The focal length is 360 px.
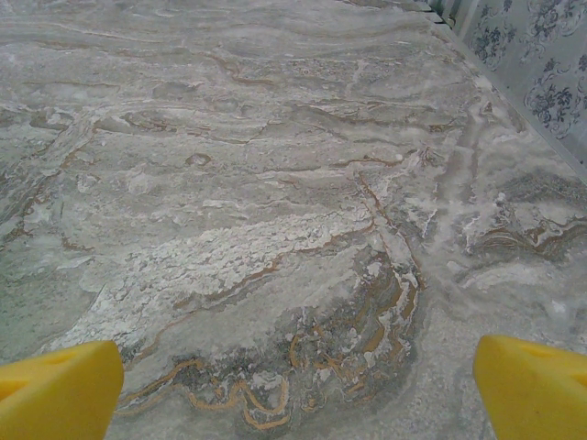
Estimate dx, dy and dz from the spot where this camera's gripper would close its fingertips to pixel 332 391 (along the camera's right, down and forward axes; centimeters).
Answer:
(1.4, 3.2, 4.6)

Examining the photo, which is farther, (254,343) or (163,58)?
(163,58)

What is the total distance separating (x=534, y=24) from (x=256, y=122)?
0.966ft

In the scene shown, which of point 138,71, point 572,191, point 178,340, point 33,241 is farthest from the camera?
point 138,71

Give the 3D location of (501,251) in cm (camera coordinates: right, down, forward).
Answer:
(10.8, 1.6, 18.5)

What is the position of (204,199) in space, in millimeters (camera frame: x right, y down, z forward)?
(-49, -12, 196)

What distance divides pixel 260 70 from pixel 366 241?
17.3 cm

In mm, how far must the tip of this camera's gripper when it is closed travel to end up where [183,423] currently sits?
68

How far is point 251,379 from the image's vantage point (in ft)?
0.46

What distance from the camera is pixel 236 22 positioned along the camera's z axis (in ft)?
1.08

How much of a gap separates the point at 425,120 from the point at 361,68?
0.08m

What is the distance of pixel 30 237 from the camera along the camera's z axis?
175 mm

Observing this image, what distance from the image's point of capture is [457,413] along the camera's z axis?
0.448ft

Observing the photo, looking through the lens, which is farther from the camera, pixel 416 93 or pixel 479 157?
pixel 416 93

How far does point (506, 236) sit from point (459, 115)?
0.11 meters

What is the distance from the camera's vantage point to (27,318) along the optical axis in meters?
0.15

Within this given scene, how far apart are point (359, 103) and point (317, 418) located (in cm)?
20.7

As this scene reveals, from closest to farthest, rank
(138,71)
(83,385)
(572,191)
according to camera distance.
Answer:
(83,385) < (572,191) < (138,71)

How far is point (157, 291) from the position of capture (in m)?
0.16

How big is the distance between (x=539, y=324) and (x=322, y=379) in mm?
103

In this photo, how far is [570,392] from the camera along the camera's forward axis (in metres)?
0.06

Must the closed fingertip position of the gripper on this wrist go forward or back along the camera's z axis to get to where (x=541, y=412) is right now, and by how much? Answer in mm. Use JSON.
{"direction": "back", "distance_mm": 23}

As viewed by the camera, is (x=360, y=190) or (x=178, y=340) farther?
(x=360, y=190)

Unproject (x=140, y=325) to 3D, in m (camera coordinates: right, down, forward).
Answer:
(-0.066, 0.045, 0.152)

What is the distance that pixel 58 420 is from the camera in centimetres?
7.1

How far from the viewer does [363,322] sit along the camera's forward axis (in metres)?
0.16

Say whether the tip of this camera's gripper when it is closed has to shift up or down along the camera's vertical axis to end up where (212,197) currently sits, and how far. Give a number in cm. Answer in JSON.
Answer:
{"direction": "up", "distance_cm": 4.8}
